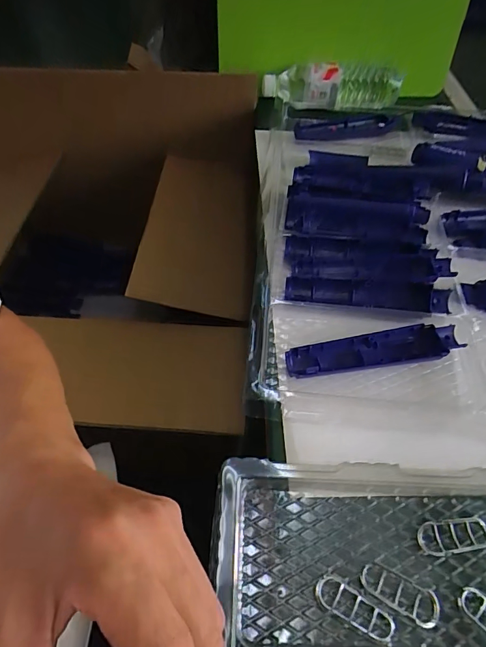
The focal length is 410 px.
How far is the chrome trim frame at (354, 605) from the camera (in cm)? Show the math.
Endpoints: (316, 583), (394, 632)
Real size ≈ 6.3 cm
Apparent size = √((394 - 316)² + (632 - 583)²) = 92 px
Distance from the camera = focal length × real size / apparent size = 410 × 6.3 / 92 = 28.1 cm
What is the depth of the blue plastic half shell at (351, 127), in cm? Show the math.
Endpoints: (294, 134), (397, 124)
Real size ≈ 16.9 cm
Apparent size = √((397 - 294)² + (134 - 124)²) = 103 px
Distance from the camera = focal length × real size / apparent size = 410 × 16.9 / 103 = 67.3 cm
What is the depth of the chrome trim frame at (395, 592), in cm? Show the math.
Endpoints: (362, 569), (439, 617)
Real size ≈ 6.3 cm
Apparent size = √((439 - 362)² + (617 - 569)²) = 91 px
Distance from the camera = focal length × real size / apparent size = 410 × 6.3 / 91 = 28.4 cm
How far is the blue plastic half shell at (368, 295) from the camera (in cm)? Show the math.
Endpoints: (284, 288), (448, 300)
Real size ≈ 17.4 cm
Apparent size = √((448 - 284)² + (300 - 288)²) = 164 px
Distance from the camera = focal length × real size / apparent size = 410 × 17.4 / 164 = 43.5 cm
